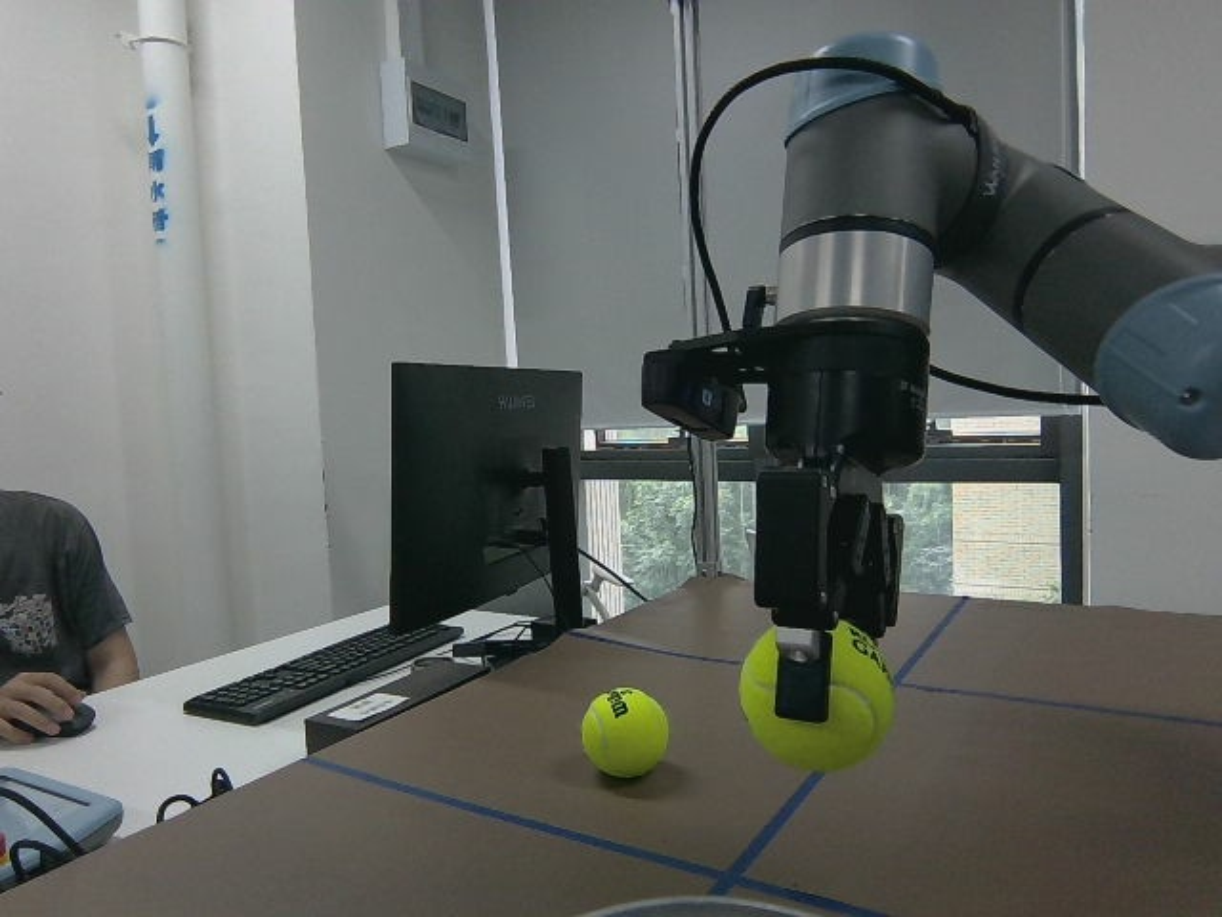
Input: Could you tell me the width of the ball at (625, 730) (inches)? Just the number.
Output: 2.6
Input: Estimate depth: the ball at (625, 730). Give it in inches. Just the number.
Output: 26.5
